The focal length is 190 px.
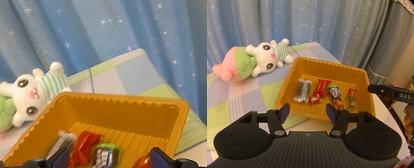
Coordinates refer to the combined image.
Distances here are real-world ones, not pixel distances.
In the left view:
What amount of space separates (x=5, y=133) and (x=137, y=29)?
1.815 ft

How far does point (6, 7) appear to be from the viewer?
1.742ft

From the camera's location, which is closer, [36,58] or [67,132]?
[67,132]

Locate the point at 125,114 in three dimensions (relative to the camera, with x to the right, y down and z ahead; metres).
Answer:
(0.037, 0.051, 0.310)

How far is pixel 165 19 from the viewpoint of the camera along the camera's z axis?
67.3 centimetres

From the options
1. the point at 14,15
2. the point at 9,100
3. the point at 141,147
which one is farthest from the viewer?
the point at 14,15

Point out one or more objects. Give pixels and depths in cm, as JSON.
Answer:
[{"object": "red-orange candy", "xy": [142, 166], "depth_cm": 23.8}, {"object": "tray", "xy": [182, 114], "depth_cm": 22.8}]

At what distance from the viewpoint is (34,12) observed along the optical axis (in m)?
0.570

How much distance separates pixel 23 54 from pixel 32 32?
80mm

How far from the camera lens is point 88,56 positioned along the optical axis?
70.7cm

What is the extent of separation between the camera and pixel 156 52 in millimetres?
745

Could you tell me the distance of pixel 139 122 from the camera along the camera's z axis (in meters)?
0.299

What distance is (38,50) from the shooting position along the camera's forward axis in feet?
2.075

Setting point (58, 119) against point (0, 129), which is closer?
point (58, 119)

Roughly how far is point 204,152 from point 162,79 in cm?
21.4

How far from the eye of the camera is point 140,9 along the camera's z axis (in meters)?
0.646

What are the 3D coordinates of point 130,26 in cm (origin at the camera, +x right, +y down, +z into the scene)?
(8.6, -19.1, 60.3)

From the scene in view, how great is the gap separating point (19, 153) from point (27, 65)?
0.373 meters
